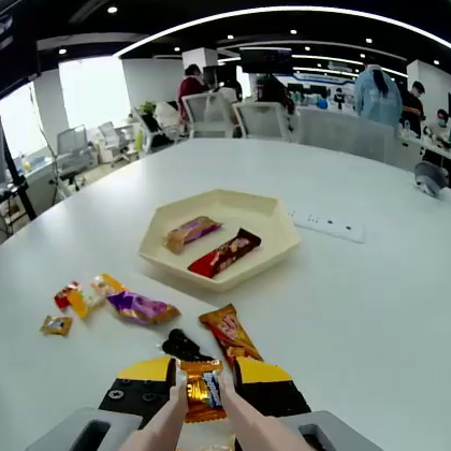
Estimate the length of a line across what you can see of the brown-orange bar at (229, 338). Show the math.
Physical size: about 2.6 cm
Edges: (219, 344), (245, 330)
Apparent size = sqrt((245 - 219)^2 + (344 - 330)^2) = 30 px
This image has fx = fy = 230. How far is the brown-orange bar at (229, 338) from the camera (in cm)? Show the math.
Depth = focal length * physical size / apparent size = 230 * 2.6 / 30 = 19.9 cm
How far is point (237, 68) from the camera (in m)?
2.884
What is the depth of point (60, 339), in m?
0.210
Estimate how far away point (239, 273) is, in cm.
22.3
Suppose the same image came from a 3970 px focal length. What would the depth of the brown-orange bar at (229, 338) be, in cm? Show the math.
Depth = focal length * physical size / apparent size = 3970 * 2.6 / 30 = 344.1 cm
